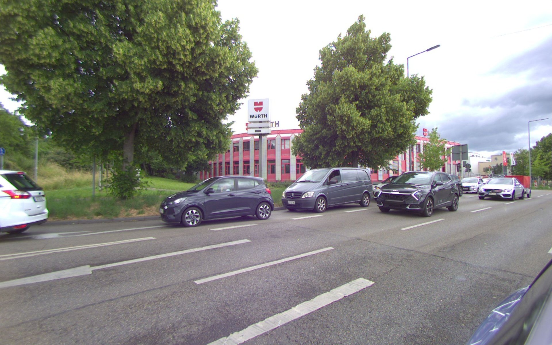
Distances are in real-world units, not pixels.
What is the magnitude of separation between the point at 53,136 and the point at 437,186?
1470cm

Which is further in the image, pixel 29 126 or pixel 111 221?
pixel 29 126

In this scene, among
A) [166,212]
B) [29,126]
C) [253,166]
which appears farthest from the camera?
[253,166]

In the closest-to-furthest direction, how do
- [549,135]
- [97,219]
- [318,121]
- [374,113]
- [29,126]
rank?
1. [97,219]
2. [29,126]
3. [374,113]
4. [318,121]
5. [549,135]

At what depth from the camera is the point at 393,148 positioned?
20.2 metres

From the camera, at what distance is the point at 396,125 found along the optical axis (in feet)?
57.6

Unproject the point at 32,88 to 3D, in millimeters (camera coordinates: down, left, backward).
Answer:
(-2880, 8877, -10584)

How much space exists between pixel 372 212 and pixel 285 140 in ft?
98.7

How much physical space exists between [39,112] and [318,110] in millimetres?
14978

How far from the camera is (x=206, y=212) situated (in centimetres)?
851

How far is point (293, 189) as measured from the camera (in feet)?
39.3

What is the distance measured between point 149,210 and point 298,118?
1509cm

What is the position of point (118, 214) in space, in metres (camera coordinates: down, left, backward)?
(1.53, 5.42, -10.03)

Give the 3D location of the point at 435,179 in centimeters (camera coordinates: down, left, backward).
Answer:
(38, -622, -1088)

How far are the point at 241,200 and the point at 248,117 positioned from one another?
1921 cm

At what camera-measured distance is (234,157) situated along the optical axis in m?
44.5

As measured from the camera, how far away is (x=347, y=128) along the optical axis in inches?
641

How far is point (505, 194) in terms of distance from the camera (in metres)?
17.6

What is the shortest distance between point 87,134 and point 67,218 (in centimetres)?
374

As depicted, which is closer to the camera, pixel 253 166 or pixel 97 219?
pixel 97 219

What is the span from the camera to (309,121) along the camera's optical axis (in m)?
21.5

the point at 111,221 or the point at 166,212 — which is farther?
the point at 111,221

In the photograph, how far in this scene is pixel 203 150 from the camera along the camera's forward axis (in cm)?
1208
